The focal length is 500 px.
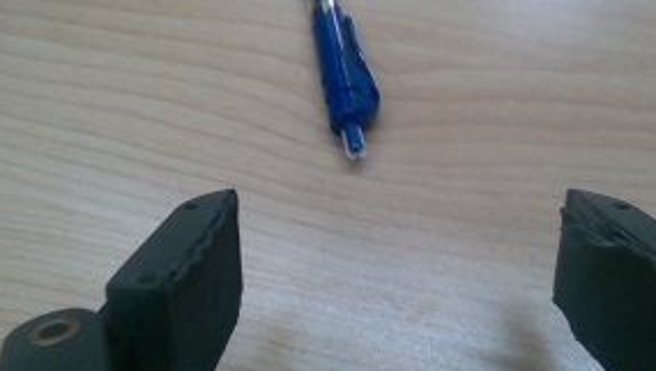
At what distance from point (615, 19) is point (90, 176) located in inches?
7.03

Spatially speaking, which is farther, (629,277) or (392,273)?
(392,273)

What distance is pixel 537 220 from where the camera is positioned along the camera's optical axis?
0.129 m

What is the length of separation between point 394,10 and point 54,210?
0.128 metres

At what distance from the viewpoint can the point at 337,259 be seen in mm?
128

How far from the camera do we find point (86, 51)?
0.181 meters

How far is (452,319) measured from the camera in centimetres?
11.7

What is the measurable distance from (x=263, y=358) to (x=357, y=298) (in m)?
0.026

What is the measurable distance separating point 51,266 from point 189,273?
8.2 cm

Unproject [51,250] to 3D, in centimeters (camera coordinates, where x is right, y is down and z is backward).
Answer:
(-7.4, 1.7, -13.7)

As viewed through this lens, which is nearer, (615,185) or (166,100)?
(615,185)

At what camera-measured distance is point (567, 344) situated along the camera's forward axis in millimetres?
112

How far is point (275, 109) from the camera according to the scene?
0.519 feet

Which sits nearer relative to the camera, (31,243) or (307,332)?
(307,332)

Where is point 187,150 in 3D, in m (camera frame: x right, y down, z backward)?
(-0.042, -0.010, -0.152)

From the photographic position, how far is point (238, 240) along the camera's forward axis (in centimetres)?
9.4

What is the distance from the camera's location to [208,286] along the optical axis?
3.11 inches

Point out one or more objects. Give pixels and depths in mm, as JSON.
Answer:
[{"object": "pen", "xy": [334, 44], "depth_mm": 159}]
